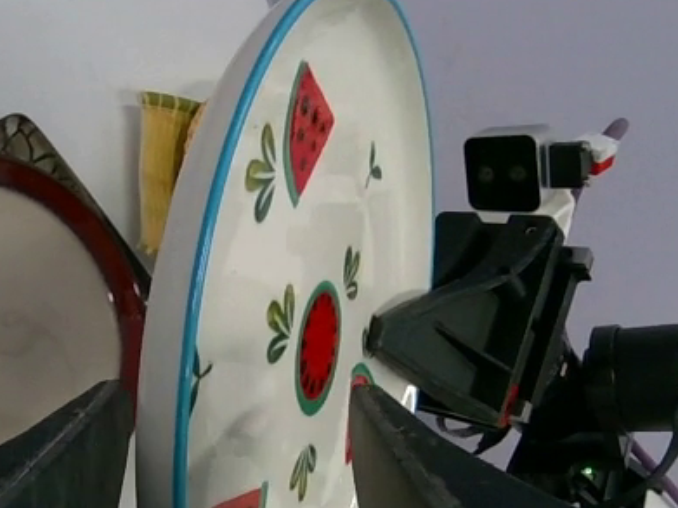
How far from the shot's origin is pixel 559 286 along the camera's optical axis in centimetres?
32.9

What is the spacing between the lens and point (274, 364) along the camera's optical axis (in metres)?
0.181

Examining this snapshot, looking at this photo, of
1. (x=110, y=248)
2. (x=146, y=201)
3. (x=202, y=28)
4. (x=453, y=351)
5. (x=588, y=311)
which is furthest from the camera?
(x=588, y=311)

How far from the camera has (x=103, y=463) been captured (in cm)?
12.2

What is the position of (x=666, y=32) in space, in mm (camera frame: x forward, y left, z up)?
(629, -278, 188)

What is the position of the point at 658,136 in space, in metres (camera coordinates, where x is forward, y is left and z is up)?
(0.647, -0.282, 0.103)

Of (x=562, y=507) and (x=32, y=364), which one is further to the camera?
(x=32, y=364)

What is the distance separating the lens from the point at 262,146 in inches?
6.15

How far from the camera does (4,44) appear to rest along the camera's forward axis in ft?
1.431

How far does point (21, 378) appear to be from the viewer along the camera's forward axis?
0.351 meters

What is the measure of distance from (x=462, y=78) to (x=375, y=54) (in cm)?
53.0

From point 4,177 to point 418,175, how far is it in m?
0.252

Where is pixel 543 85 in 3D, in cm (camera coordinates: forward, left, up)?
(68.3, -19.2, 15.8)

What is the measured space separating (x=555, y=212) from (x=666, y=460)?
0.151 m

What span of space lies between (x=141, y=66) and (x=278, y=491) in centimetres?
44.0

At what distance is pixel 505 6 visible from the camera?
2.247 feet

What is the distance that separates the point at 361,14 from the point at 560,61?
532 millimetres

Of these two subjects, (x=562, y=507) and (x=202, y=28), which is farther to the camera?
(x=202, y=28)

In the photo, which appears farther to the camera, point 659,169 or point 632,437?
point 659,169

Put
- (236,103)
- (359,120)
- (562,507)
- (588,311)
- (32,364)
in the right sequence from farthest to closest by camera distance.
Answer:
1. (588,311)
2. (32,364)
3. (359,120)
4. (236,103)
5. (562,507)

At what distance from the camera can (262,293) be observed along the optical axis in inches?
6.68

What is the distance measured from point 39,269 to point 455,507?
1.184 feet

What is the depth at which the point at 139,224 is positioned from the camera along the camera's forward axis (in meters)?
0.500
